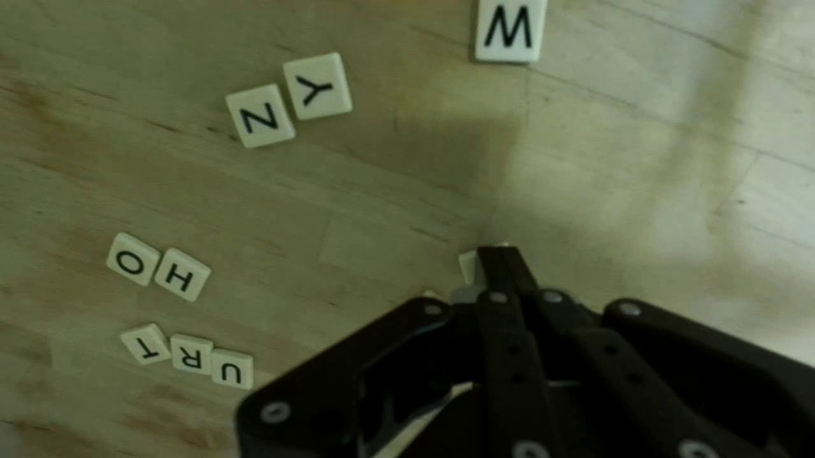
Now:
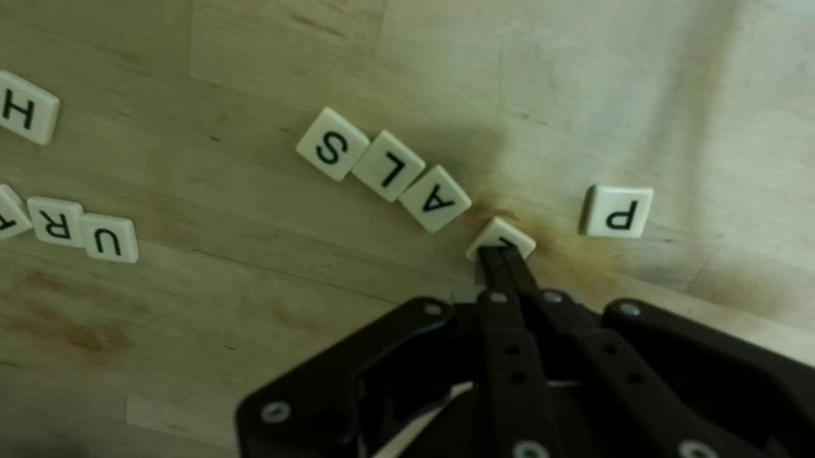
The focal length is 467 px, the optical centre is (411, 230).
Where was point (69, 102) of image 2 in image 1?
[218, 271]
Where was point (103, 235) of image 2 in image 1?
[228, 368]
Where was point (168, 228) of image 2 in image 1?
[281, 363]
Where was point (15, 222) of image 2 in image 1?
[158, 354]
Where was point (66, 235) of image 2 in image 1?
[198, 366]
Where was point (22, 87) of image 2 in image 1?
[185, 262]
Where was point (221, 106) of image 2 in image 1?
[342, 282]
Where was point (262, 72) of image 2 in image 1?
[378, 262]
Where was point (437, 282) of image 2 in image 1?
hidden
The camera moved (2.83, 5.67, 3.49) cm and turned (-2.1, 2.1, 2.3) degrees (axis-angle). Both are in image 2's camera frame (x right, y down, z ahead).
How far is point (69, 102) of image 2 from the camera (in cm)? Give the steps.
Match in image 1: (218, 271)
Lens distortion: small
Corrected for the turn = (218, 271) rotated by (2.1, -2.1, -2.3) degrees = (200, 262)
Disparity in y = 262 - 102 = 160 px
Pixels from centre = 262 - 230 = 32 px
Depth = (focal length * move down - pixels from centre * move ahead) / disparity = (467 * 5.67 - 32 * 3.49) / 160 = (2647.89 - 111.68) / 160 = 2536.21 / 160 = 15.9 cm
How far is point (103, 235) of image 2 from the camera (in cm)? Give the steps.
Match in image 1: (228, 368)
Lens distortion: small
Corrected for the turn = (228, 368) rotated by (2.1, -2.1, -2.3) degrees = (215, 359)
Disparity in y = 359 - 235 = 124 px
Pixels from centre = 359 - 230 = 129 px
Depth = (focal length * move down - pixels from centre * move ahead) / disparity = (467 * 5.67 - 129 * 3.49) / 124 = (2647.89 - 450.21) / 124 = 2197.68 / 124 = 17.7 cm
